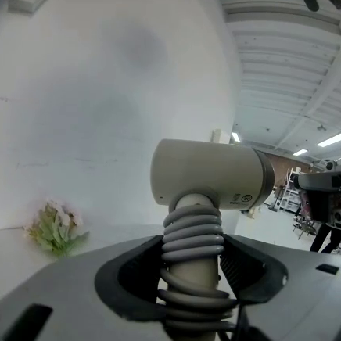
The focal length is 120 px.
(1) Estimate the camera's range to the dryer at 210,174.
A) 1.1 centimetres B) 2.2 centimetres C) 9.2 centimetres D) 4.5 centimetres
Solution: C
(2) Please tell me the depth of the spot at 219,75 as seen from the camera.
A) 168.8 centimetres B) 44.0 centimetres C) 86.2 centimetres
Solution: C
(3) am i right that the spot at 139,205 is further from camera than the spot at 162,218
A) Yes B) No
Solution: B
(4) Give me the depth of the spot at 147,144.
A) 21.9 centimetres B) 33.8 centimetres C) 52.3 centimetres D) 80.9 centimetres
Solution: C
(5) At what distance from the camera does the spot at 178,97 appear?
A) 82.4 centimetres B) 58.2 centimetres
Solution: B
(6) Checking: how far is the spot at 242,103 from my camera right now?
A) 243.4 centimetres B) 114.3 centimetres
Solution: A
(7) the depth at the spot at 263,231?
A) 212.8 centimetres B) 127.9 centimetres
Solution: A
